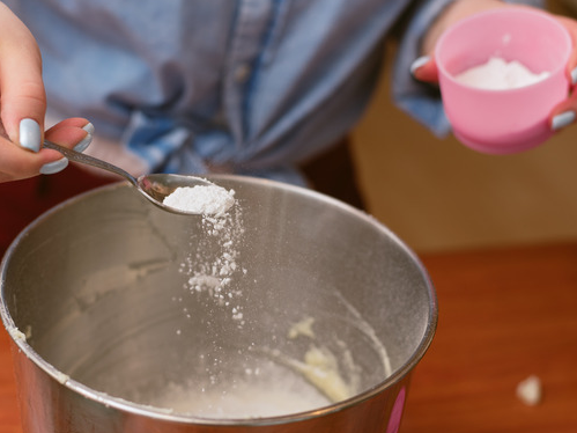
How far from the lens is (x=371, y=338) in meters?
0.62

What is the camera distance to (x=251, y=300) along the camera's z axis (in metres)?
0.61

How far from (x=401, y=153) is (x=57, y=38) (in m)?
1.87

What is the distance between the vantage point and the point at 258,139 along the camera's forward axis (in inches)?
35.2

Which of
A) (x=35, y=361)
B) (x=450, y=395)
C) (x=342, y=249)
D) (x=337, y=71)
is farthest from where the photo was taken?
(x=337, y=71)

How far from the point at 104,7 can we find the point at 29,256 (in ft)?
1.10

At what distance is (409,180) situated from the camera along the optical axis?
244cm

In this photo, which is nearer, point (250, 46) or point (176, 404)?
point (176, 404)

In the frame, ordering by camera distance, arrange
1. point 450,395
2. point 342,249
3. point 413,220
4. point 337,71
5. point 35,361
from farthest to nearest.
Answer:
point 413,220 → point 337,71 → point 450,395 → point 342,249 → point 35,361

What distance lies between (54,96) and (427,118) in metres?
0.41

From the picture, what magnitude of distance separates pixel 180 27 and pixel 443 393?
424 mm

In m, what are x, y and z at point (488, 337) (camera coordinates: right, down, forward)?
(0.20, 0.12, 0.82)

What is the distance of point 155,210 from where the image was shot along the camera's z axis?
0.59 metres

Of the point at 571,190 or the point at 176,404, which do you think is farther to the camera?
the point at 571,190

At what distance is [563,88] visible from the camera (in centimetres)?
68

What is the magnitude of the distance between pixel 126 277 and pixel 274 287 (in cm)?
11

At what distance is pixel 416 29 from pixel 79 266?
47cm

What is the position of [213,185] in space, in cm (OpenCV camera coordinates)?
(-5, -2, 56)

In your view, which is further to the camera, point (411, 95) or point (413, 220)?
point (413, 220)

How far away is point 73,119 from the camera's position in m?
0.51

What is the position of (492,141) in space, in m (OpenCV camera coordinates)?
(0.17, -0.06, 0.68)

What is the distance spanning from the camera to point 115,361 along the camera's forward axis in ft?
2.09

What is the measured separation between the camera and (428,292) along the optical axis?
52cm
